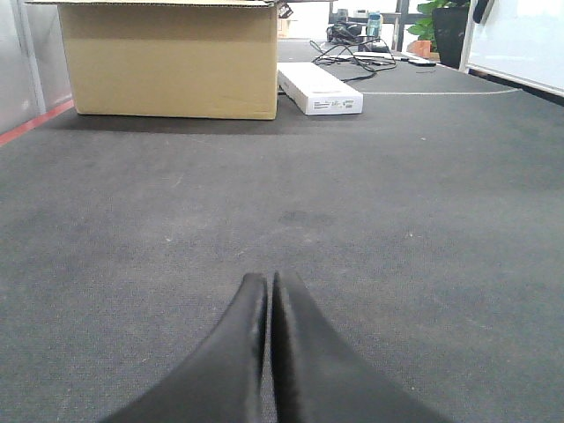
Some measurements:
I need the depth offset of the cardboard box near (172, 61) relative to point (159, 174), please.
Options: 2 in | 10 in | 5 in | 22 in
10 in
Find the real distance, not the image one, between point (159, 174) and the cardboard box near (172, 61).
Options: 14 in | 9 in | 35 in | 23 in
14 in
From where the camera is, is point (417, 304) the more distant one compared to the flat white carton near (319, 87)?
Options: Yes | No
No
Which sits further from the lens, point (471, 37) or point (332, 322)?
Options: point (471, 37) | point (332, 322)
point (471, 37)
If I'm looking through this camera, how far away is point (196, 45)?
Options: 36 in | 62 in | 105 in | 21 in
36 in
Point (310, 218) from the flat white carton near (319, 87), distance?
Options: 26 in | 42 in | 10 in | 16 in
26 in
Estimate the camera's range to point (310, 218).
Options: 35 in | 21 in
21 in
